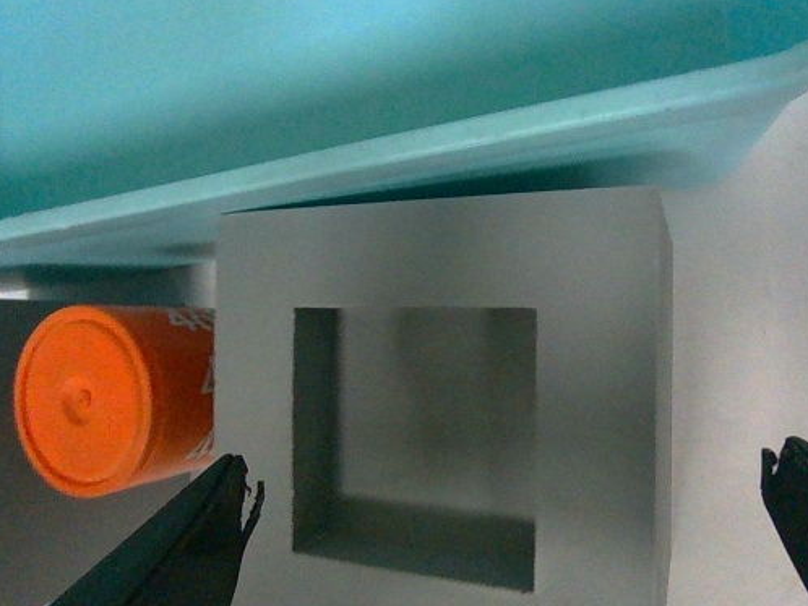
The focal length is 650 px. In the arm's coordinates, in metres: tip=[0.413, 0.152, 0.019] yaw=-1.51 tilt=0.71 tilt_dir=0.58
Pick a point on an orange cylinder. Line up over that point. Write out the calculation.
Orange cylinder: at (116, 381)
Going straight down, the gripper lands at: (529, 440)
Offset right in the image ≈ -0.100 m
Offset up in the image ≈ 0.009 m
Image right, in the arm's axes = (cos(yaw), sin(yaw)) = (cos(-1.51), sin(-1.51)) = (0.061, -0.998)
Image up, in the arm's axes = (-sin(yaw), cos(yaw)) = (0.998, 0.061)
Move = offset right × image right + offset up × image up = -0.100 × (0.061, -0.998) + 0.009 × (0.998, 0.061) = (0.003, 0.100) m
Target = tip + move = (0.413, 0.152) + (0.003, 0.100) = (0.416, 0.252) m
Distance to move = √(0.003² + 0.100²) = 0.100 m
Already lined up (within 0.02 m)? 0.100 ≥ 0.02, so no
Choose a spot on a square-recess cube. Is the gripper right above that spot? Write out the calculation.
Square-recess cube: at (408, 550)
Going straight down, the gripper lands at: (529, 440)
Offset right in the image ≈ -0.027 m
Offset up in the image ≈ -0.024 m
Image right, in the arm's axes = (cos(yaw), sin(yaw)) = (cos(-1.51), sin(-1.51)) = (0.061, -0.998)
Image up, in the arm's axes = (-sin(yaw), cos(yaw)) = (0.998, 0.061)
Move = offset right × image right + offset up × image up = -0.027 × (0.061, -0.998) + (-0.024) × (0.998, 0.061) = (-0.026, 0.025) m
Target = tip + move = (0.413, 0.152) + (-0.026, 0.025) = (0.387, 0.177) m
Distance to move = √((-0.026)² + 0.025²) = 0.036 m
Lined up (within 0.02 m)? 0.036 ≥ 0.02, so no
